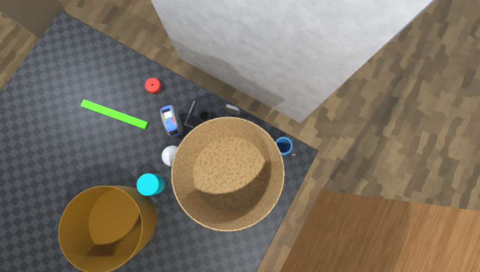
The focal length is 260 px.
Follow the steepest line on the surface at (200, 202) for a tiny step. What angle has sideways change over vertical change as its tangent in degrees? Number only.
12
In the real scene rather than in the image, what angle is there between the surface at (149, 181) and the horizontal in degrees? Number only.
0
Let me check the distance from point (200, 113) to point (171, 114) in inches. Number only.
3.7
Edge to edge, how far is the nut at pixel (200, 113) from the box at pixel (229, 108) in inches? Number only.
1.7
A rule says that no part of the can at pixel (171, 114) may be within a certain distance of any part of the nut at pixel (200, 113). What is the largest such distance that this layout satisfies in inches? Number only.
1.9
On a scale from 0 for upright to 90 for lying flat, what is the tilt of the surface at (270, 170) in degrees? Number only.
12
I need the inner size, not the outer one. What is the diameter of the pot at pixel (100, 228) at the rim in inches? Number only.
7.5
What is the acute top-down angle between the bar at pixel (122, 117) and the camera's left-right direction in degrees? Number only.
20
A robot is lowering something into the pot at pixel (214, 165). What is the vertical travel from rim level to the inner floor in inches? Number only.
6.3
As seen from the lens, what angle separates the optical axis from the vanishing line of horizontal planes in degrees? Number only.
81
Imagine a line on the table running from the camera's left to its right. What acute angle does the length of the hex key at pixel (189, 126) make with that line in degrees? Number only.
69
